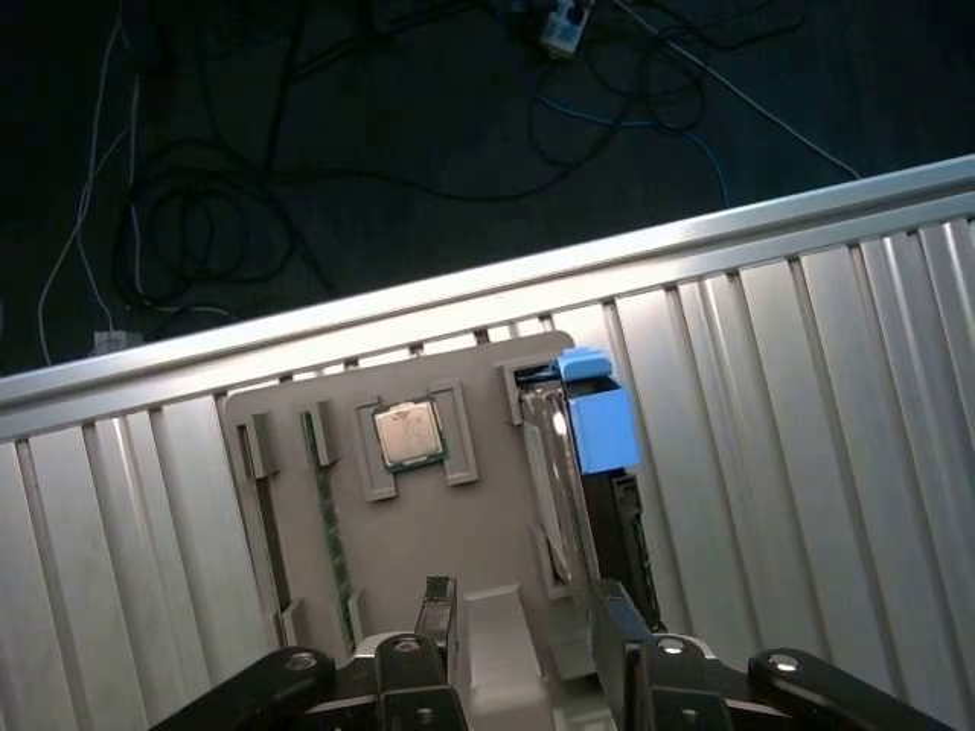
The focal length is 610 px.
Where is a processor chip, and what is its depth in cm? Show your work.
Pixel: (407, 427)
Edge pixels: (402, 402), (417, 464)
Size in the image = sqrt((417 - 402)^2 + (464 - 402)^2) = 64 px
Real size: about 3.6 cm
Distance from the camera = focal length * real size / size in the image = 610 * 3.6 / 64 = 34.3 cm
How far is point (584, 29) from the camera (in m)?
1.223
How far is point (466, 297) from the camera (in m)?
0.365
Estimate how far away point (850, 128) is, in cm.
122.7
